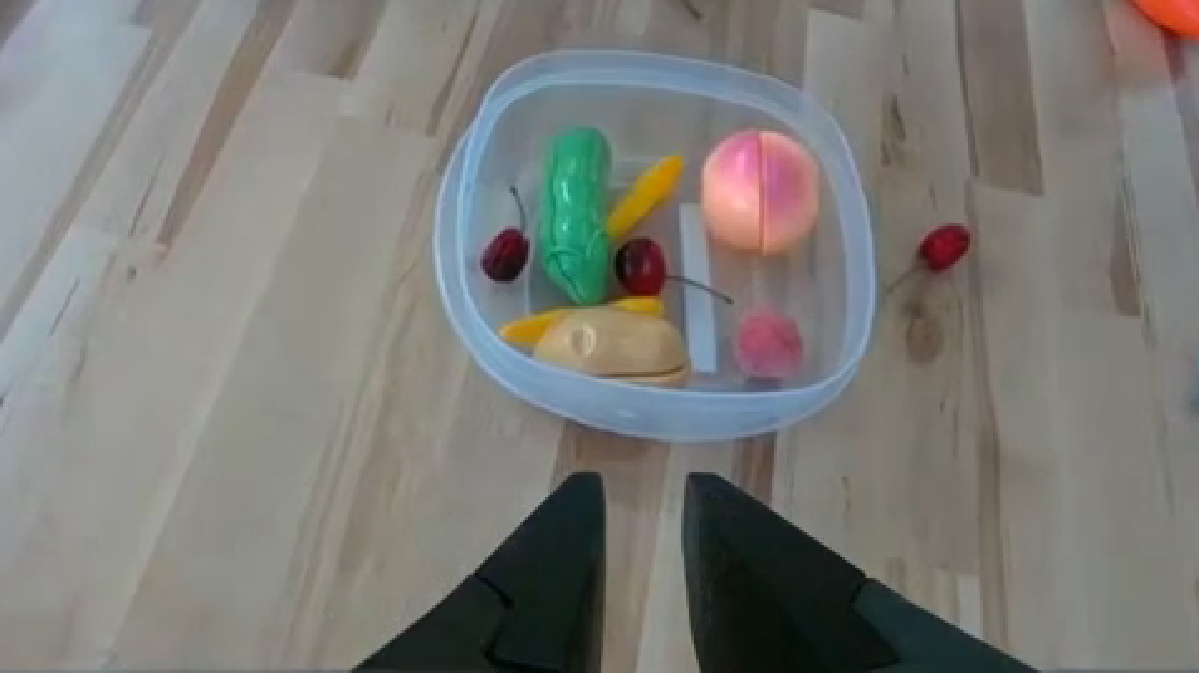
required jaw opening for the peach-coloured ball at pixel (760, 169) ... 4.9 centimetres
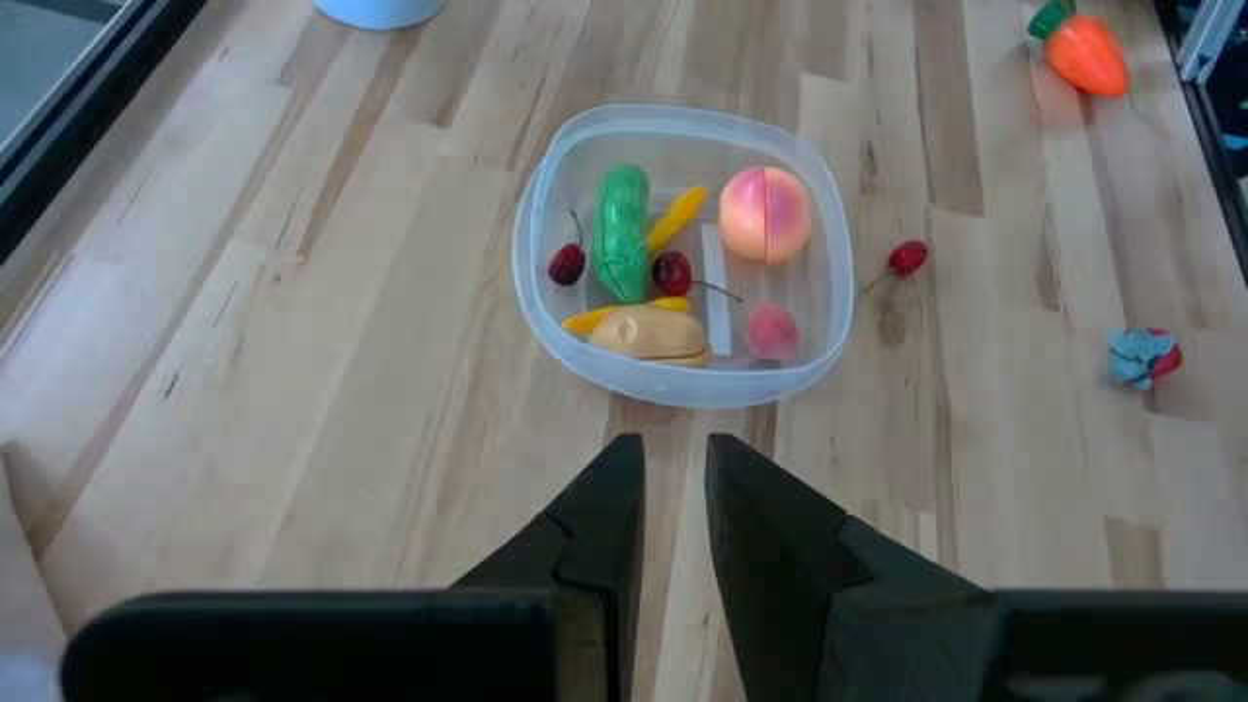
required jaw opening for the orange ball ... 4.9 centimetres
